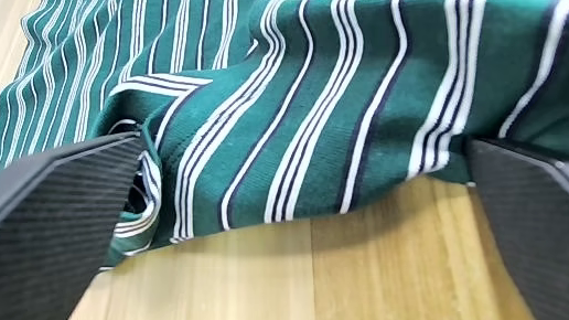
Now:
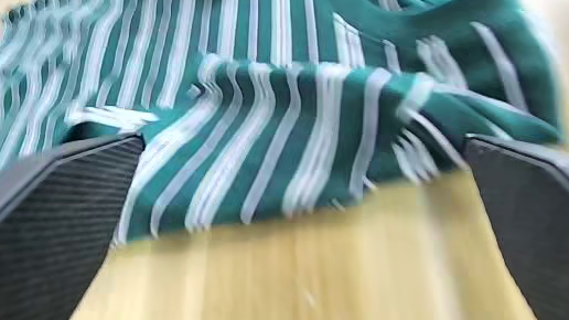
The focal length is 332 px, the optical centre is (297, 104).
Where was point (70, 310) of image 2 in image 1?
on the gripper
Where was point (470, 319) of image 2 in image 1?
out of view
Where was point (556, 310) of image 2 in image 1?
on the gripper
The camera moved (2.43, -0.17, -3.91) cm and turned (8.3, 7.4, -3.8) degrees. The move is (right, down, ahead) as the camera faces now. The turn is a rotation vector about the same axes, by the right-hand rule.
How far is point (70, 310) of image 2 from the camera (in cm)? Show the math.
Match in image 1: it moves with the camera, so can't triangulate
Depth by eye ≈ 6.4 cm
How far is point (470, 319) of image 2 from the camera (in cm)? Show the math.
Match in image 1: out of view, so can't triangulate
Depth by eye ≈ 9.4 cm
